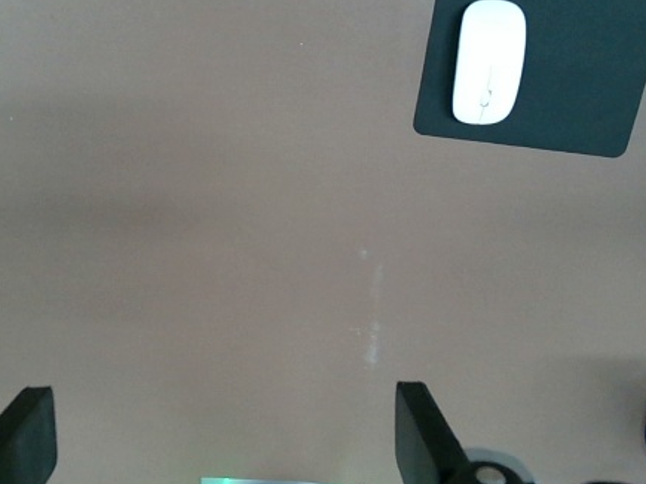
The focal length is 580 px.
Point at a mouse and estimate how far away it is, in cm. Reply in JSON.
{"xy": [492, 37], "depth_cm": 50.6}
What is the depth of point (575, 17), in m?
0.519
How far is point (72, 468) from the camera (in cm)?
68.4
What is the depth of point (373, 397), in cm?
63.8
